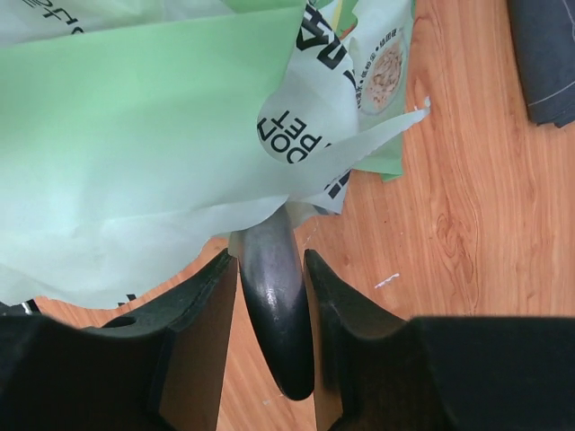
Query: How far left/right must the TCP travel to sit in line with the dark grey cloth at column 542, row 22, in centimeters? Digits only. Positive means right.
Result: +20.8
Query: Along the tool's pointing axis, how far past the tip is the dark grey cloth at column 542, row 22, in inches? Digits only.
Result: 8.2
